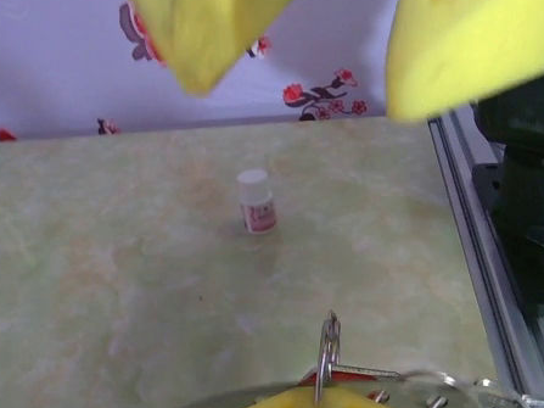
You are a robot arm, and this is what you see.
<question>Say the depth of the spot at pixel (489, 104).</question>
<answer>Depth: 307 millimeters.</answer>
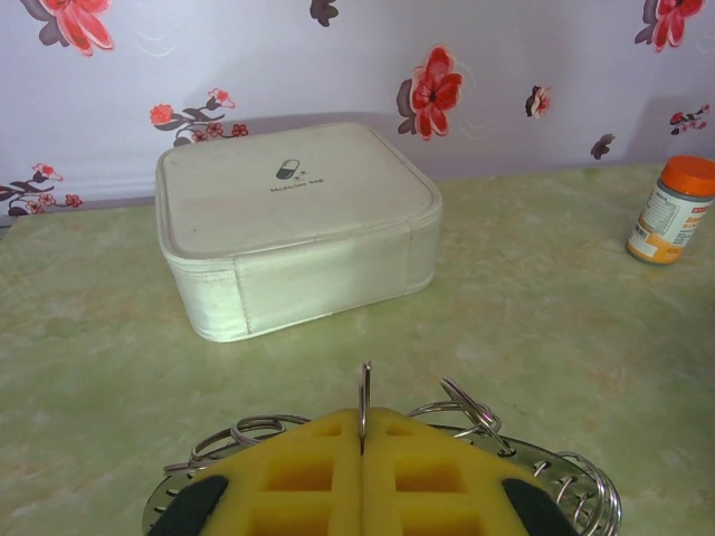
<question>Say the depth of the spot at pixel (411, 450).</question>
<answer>Depth: 72 millimeters.</answer>
